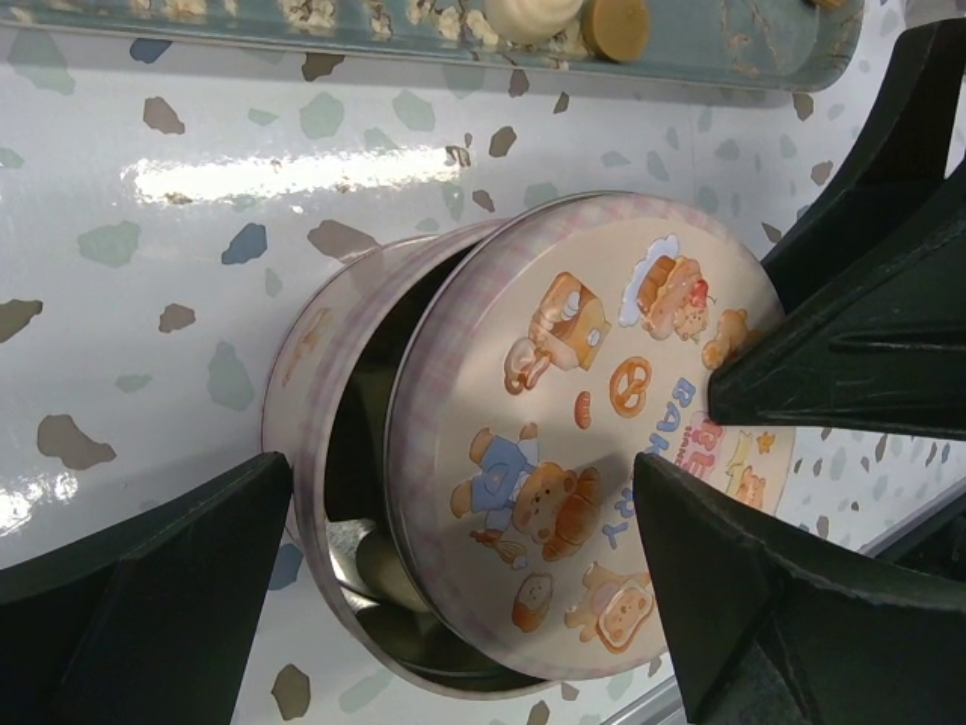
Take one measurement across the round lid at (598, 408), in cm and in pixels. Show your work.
True size ≈ 12.4 cm
Edge pixels: (439, 612), (734, 237)
Apparent size = sqrt((734 - 439)^2 + (612 - 237)^2) = 477 px
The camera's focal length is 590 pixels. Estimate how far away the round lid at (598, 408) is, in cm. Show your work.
Distance from the camera = focal length * true size / apparent size = 590 * 12.4 / 477 = 15.3 cm
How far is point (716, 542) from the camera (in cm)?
9.7
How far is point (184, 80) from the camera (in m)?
0.16
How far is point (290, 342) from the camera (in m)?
0.18
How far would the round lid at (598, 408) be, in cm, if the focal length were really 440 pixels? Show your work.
Distance from the camera = focal length * true size / apparent size = 440 * 12.4 / 477 = 11.4 cm
